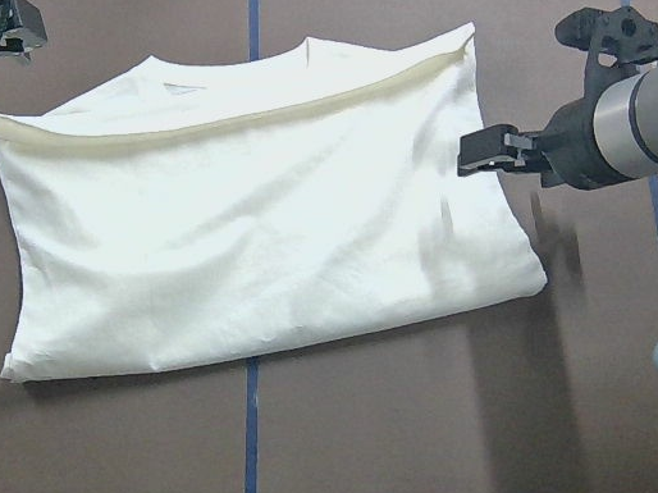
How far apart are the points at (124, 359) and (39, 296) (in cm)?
10.2
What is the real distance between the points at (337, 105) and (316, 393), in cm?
29.6
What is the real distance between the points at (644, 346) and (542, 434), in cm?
13.2
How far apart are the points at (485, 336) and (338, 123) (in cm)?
25.5
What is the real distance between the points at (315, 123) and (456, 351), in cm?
26.5
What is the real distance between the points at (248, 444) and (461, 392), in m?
0.200
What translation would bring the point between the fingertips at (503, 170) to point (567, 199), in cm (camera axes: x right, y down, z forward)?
7.4, 2.4, 4.0
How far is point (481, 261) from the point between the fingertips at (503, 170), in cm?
9.2
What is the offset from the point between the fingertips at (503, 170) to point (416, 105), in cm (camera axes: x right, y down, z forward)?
-7.6, -7.0, 4.3
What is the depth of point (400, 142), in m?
0.880
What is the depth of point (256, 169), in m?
0.876
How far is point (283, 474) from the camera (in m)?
0.787
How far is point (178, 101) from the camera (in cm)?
89.7
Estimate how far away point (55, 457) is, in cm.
79.4
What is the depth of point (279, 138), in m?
0.897
